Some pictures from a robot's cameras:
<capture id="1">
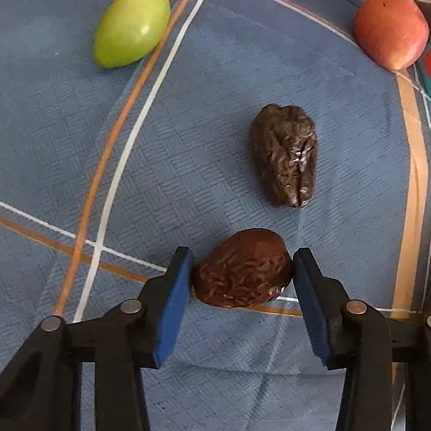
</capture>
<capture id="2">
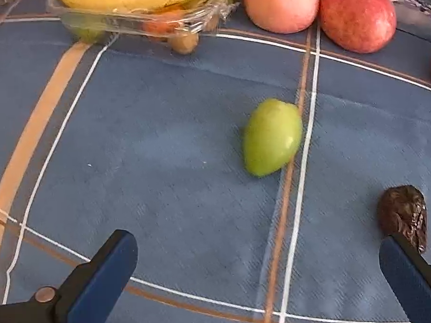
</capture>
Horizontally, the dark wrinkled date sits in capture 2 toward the right.
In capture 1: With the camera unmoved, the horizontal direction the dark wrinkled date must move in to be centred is left.
